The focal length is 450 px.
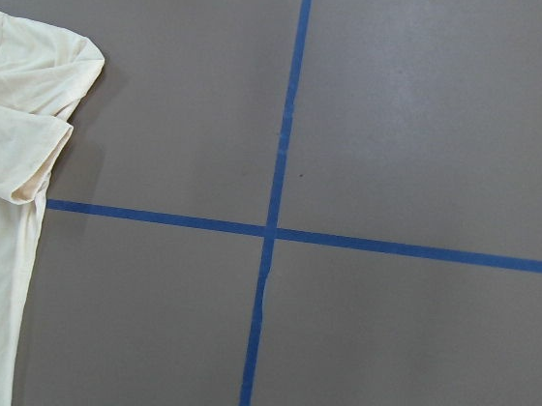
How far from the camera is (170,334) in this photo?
400 millimetres

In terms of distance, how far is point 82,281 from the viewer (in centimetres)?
42.2

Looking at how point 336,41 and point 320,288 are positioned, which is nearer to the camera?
point 320,288

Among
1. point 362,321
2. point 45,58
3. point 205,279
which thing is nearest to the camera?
point 362,321

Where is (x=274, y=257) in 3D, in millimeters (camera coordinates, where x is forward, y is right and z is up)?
(404, 3, -49)

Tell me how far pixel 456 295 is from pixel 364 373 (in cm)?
10.0

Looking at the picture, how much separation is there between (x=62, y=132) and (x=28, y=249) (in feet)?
0.392

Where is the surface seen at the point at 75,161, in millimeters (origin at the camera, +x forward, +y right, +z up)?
(452, -199, 42)

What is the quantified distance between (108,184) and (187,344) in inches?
6.87

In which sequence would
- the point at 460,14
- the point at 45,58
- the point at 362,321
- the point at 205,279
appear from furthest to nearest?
the point at 45,58 > the point at 460,14 > the point at 205,279 > the point at 362,321

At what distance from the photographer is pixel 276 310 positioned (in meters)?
0.393

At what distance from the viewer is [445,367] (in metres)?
0.367

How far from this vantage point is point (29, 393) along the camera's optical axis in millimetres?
404

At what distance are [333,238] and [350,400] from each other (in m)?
0.134

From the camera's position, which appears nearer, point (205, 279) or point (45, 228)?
point (205, 279)

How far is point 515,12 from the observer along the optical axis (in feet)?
1.403

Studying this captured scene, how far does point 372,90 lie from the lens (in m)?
0.428

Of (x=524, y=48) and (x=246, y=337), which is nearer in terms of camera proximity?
(x=246, y=337)

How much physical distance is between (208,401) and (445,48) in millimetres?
388

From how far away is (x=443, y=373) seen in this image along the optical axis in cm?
36.6

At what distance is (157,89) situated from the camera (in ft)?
1.503

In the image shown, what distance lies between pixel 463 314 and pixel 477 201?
0.097 m

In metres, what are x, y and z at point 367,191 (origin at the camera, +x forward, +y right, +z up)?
(0.407, 0.087, 0.010)
